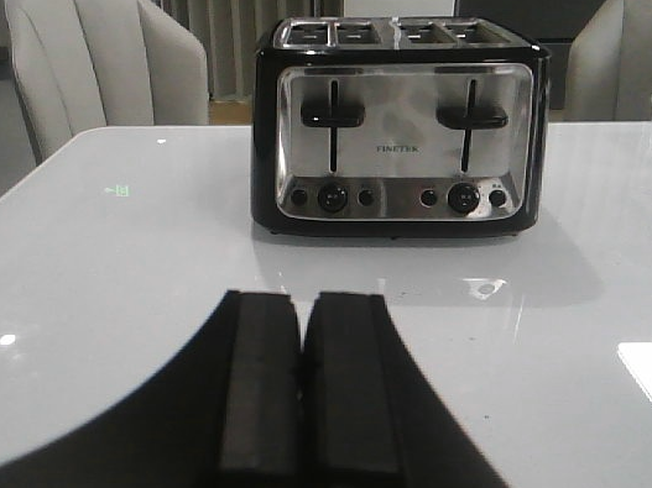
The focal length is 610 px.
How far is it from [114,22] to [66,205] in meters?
1.02

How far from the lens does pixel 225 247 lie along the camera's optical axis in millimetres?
559

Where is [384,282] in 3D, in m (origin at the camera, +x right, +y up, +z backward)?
(0.048, -0.031, -0.506)

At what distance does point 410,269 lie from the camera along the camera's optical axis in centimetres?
52.5

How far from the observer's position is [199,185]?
2.289ft

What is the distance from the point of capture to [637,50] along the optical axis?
5.192ft

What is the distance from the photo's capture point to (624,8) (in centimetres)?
156.3

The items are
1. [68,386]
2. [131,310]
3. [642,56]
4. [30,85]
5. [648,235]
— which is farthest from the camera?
[642,56]

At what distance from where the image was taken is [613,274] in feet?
1.70

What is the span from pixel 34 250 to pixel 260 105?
25.1 centimetres

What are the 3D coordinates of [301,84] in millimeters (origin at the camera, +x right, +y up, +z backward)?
(-21, 133, -499)

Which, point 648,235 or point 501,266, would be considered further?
point 648,235

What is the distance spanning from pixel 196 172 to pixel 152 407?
0.68 metres

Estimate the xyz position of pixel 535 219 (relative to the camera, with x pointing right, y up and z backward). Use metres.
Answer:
(0.190, 0.023, -0.562)

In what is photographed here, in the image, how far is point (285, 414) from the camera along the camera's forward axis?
84mm

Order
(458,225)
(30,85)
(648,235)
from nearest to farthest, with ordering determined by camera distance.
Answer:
(458,225)
(648,235)
(30,85)

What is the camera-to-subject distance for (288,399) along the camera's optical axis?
87 millimetres

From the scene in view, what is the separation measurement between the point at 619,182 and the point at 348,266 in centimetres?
37.6

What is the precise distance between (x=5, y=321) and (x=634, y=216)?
0.58m

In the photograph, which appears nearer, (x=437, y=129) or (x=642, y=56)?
(x=437, y=129)

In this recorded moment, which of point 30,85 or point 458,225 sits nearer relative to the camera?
point 458,225

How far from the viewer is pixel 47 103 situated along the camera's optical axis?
4.548 feet
